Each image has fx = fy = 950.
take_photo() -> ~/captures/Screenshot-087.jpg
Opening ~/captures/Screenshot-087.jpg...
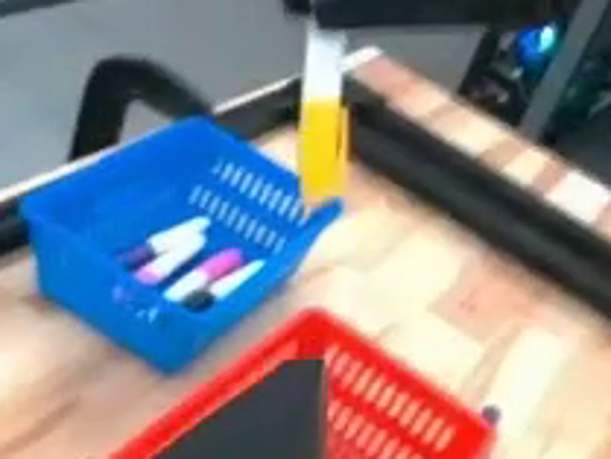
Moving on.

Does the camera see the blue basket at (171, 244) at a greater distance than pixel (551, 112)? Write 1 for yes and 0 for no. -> 0
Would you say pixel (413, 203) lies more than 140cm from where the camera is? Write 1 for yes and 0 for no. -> 0
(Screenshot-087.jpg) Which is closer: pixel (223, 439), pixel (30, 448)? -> pixel (223, 439)
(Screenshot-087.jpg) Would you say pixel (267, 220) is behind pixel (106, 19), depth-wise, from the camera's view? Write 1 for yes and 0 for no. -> 0
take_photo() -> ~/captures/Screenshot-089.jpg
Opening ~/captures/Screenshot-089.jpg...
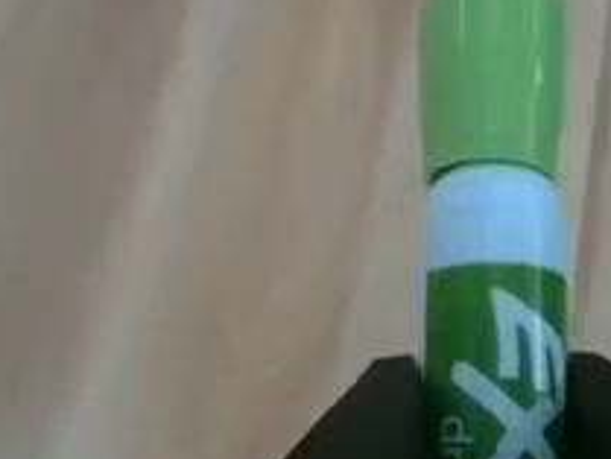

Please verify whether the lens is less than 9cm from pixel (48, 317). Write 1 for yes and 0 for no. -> 0
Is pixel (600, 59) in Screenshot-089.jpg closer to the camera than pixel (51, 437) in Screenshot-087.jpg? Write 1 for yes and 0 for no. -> 1
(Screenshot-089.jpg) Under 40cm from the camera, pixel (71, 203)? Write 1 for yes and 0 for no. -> 1
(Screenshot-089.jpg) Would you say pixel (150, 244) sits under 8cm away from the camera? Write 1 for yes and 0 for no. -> 0
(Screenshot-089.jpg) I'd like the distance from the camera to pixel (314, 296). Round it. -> around 18cm
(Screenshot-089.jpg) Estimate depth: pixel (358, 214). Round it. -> around 19cm
